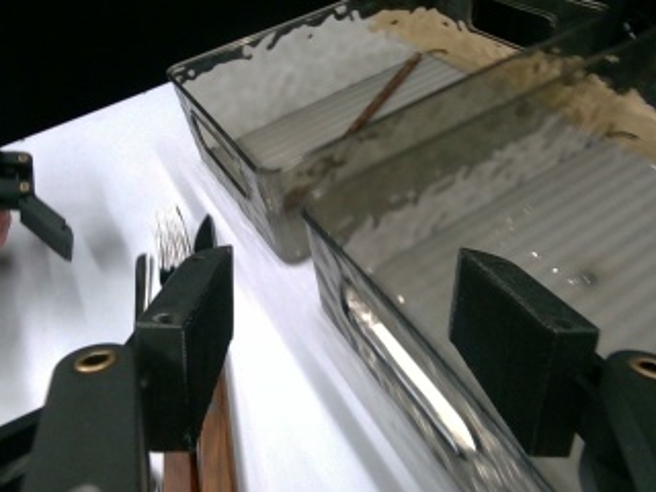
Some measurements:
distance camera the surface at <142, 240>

approximately 30.7 cm

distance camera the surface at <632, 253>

approximately 26.0 cm

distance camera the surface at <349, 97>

approximately 39.4 cm

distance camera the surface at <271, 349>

approximately 24.1 cm

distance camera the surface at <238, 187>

approximately 28.6 cm

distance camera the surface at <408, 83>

approximately 39.9 cm

